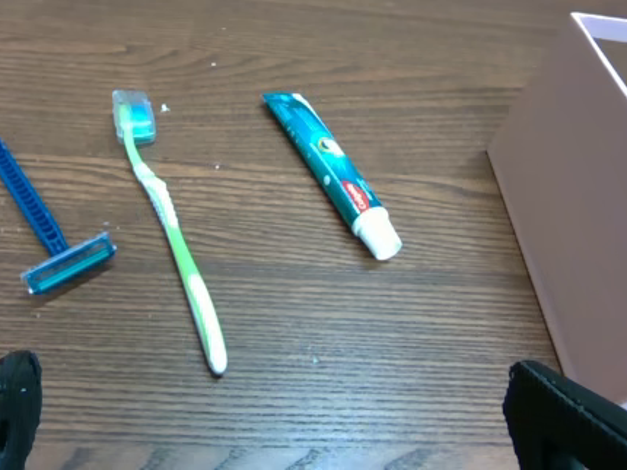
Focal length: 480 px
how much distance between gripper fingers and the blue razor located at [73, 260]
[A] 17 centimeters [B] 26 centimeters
[A] 17 centimeters
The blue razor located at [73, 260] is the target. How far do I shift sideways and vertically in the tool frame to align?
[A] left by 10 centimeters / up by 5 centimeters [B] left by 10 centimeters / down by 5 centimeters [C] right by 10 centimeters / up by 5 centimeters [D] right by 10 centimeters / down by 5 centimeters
[B] left by 10 centimeters / down by 5 centimeters
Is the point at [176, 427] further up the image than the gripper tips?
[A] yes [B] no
[B] no
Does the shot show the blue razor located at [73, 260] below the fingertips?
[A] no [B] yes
[A] no
